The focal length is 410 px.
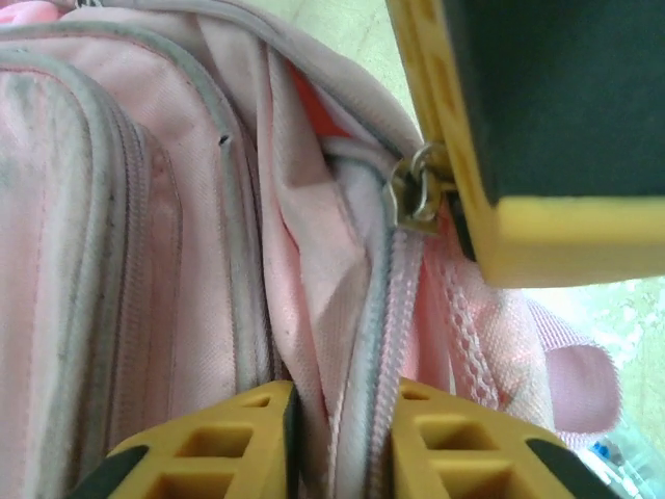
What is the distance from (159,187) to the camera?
0.119m

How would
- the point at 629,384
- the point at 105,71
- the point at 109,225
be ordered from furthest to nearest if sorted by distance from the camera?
the point at 629,384, the point at 105,71, the point at 109,225

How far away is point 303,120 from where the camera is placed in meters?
0.100

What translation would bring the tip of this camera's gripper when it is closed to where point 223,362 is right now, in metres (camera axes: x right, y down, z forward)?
(-0.028, -0.007, 0.007)

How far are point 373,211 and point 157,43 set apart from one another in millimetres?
96

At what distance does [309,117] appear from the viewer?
3.99 inches

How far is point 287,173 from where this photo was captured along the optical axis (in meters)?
0.097

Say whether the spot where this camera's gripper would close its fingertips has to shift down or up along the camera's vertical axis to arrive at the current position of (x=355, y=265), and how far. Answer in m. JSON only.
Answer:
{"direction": "up", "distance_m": 0.031}

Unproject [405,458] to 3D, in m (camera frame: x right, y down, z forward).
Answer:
(0.012, 0.032, 0.062)

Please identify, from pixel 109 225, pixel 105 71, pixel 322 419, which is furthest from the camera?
pixel 105 71

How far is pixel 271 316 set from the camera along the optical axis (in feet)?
0.323

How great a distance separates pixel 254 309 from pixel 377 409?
42mm

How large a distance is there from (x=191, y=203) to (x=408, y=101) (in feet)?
0.498

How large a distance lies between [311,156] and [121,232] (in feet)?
0.184

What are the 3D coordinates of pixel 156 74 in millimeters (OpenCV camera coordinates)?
(-54, -55, 128)

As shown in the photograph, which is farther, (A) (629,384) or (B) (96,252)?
(A) (629,384)

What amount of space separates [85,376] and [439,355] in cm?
8.7

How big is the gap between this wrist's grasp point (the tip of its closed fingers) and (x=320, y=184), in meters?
0.050

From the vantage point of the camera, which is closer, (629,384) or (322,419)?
(322,419)

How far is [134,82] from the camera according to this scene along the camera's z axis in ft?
0.427

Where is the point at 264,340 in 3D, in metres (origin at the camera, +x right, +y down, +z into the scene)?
(-0.016, 0.022, 0.101)

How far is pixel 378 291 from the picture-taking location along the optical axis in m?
0.081

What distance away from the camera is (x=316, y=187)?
0.097 meters

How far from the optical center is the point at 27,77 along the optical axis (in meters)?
0.128

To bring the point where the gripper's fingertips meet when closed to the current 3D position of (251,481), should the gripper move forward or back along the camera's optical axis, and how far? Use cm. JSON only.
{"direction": "back", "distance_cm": 3.6}

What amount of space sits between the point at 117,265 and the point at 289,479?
70 mm
